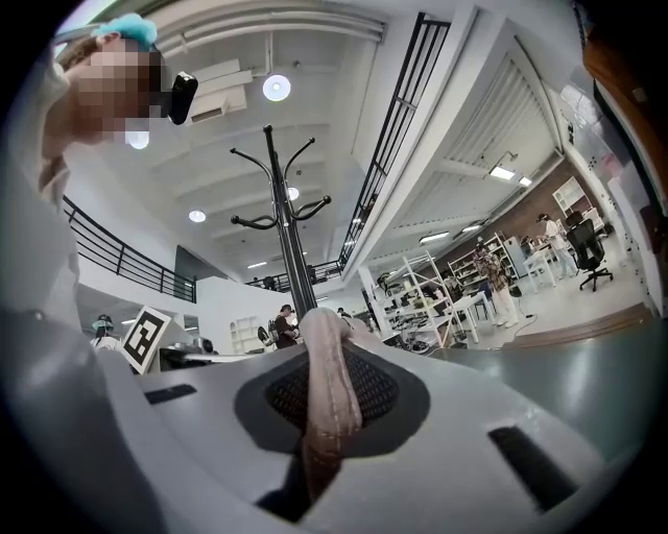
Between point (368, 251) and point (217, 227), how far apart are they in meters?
5.427

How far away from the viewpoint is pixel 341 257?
679.9 centimetres

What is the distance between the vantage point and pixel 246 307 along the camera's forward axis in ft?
15.876

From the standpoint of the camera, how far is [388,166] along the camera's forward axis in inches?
102.05

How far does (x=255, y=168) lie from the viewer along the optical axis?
392.0 cm

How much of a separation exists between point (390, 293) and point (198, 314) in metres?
6.226

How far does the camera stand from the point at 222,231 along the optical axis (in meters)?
5.224

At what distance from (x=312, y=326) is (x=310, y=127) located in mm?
4921

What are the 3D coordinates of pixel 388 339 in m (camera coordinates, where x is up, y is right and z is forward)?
(-0.808, 0.561, 1.515)

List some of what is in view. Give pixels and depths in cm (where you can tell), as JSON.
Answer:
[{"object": "coat rack", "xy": [283, 224], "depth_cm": 39.5}, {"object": "stitched band", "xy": [327, 364]}]

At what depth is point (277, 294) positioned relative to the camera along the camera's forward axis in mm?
5426

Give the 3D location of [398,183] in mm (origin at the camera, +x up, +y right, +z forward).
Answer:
(1270, 1003, 2270)

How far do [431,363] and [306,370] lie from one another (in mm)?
68

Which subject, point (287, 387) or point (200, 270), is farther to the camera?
point (200, 270)

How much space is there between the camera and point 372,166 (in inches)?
119.56

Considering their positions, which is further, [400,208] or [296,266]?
[400,208]

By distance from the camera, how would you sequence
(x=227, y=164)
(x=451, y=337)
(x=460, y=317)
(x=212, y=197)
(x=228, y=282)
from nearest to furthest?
1. (x=451, y=337)
2. (x=460, y=317)
3. (x=227, y=164)
4. (x=212, y=197)
5. (x=228, y=282)

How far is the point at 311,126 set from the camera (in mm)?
3380
